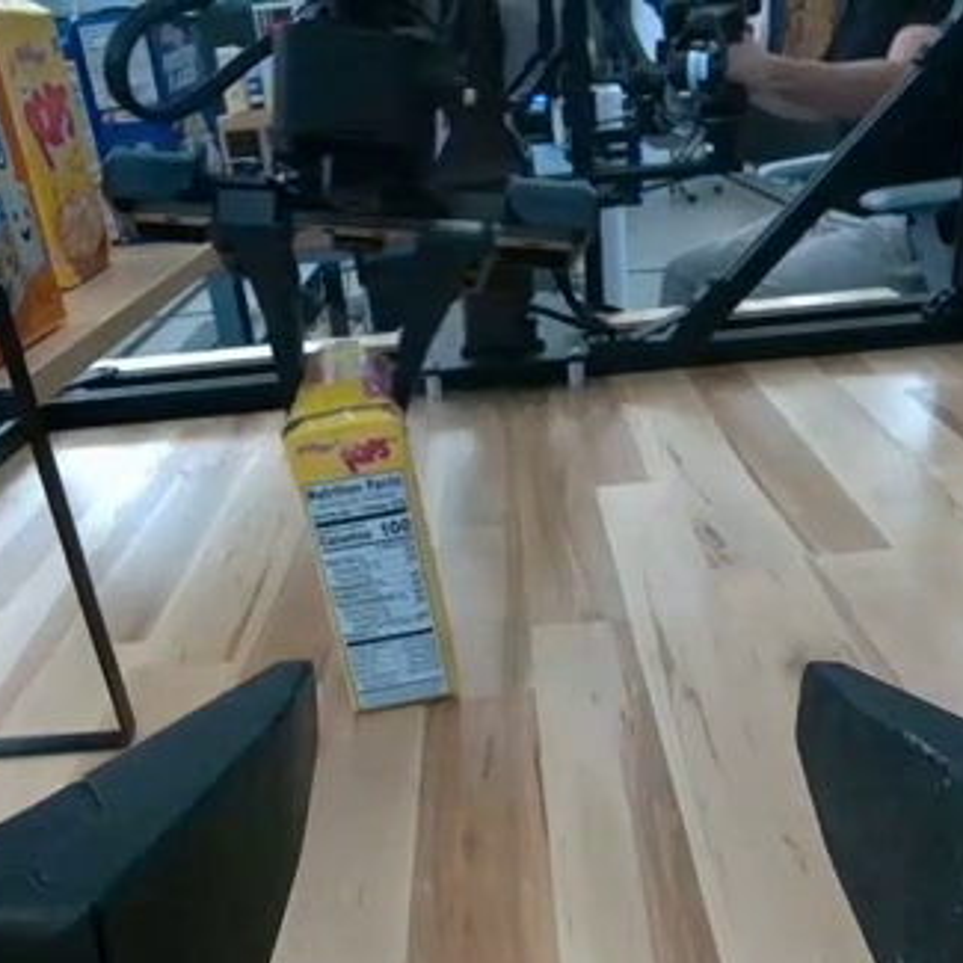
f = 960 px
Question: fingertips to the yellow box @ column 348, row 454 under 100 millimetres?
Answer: No

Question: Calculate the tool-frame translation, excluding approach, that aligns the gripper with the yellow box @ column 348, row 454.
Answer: Left 58 millimetres and down 30 millimetres

